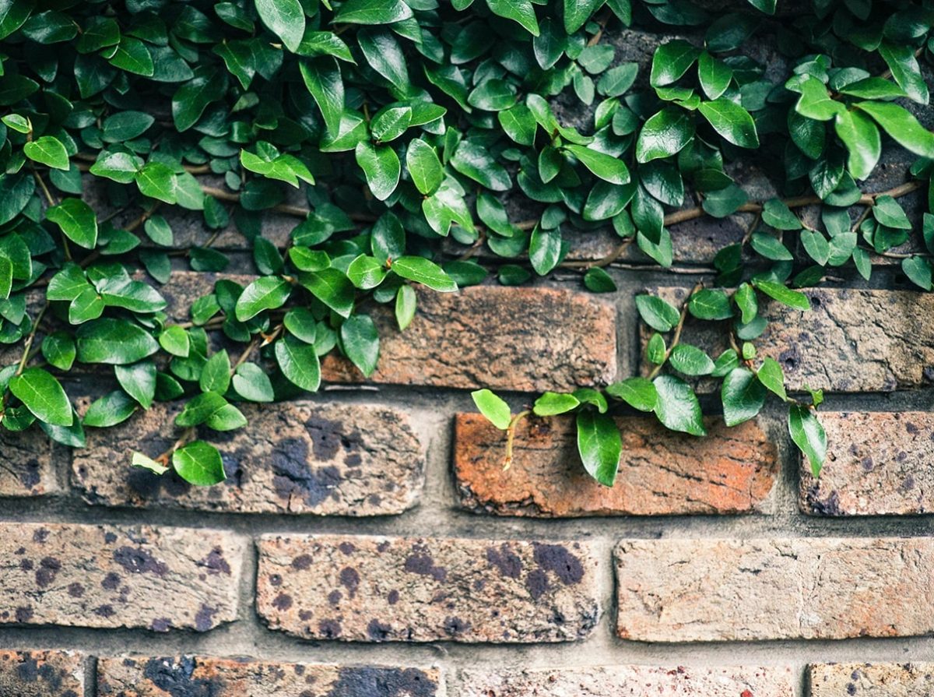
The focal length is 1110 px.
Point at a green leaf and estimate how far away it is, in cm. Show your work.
Pixel: (114, 342)
Opposite edges: (78, 341), (158, 344)
Span in the image = sqrt((158 - 78)^2 + (344 - 341)^2) = 80 px
Real span ≈ 4.9 cm
Depth = focal length * real span / span in the image = 1110 * 4.9 / 80 = 68.0 cm
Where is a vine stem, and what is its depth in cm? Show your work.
Pixel: (676, 331)
Opposite edges: (650, 379), (699, 282)
Span in the image = sqrt((699 - 650)^2 + (379 - 282)^2) = 109 px
Real span ≈ 6.8 cm
Depth = focal length * real span / span in the image = 1110 * 6.8 / 109 = 69.2 cm
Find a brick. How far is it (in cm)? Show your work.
Pixel: (265, 461)
Opposite edges: (71, 466), (422, 458)
Span in the image = sqrt((422 - 71)^2 + (466 - 458)^2) = 351 px
Real span ≈ 21.7 cm
Depth = focal length * real span / span in the image = 1110 * 21.7 / 351 = 68.6 cm
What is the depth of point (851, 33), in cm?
69.6
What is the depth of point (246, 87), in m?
0.667
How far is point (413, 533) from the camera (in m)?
0.695
